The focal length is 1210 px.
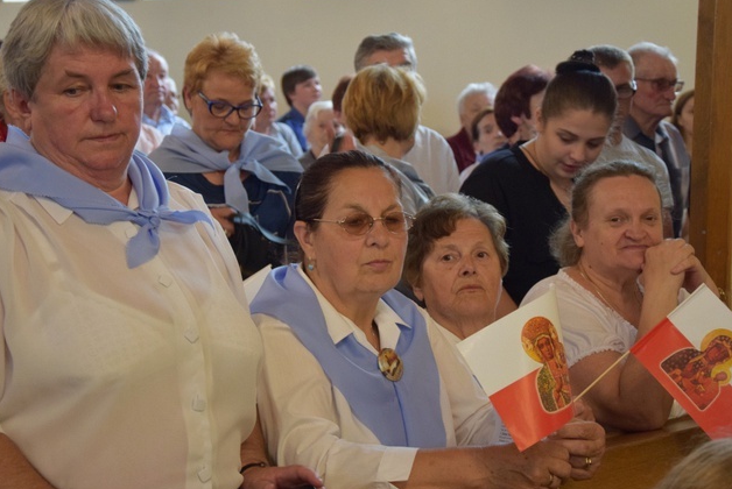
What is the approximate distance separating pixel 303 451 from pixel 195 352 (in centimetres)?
42

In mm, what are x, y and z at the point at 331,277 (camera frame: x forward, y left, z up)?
(2870, 81, -79)

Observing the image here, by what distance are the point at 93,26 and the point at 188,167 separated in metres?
1.87

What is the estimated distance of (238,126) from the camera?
419 centimetres

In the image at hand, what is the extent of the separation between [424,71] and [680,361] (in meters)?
7.63

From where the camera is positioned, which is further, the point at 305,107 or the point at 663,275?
the point at 305,107

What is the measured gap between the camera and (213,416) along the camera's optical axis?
232 centimetres

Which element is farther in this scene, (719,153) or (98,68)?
(719,153)

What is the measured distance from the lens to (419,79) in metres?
4.73

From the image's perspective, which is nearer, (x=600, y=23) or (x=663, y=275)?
(x=663, y=275)

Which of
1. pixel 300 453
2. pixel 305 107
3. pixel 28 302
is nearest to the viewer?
pixel 28 302

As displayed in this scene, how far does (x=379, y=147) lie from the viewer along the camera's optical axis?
4.45 metres

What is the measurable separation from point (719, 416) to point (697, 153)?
1.15 m

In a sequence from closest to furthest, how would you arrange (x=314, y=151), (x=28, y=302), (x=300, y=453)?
(x=28, y=302), (x=300, y=453), (x=314, y=151)

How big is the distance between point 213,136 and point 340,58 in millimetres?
6764

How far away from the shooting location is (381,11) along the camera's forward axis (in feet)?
34.5

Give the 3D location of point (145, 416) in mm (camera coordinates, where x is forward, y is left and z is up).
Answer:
(2207, 402, -313)

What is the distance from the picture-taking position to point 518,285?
13.1 feet

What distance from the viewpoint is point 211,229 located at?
2537mm

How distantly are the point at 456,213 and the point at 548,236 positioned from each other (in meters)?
0.69

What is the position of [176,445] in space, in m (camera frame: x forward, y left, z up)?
(2.24, 0.35, -0.37)

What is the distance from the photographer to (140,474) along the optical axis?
220cm

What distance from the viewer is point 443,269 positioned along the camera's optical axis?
11.1ft
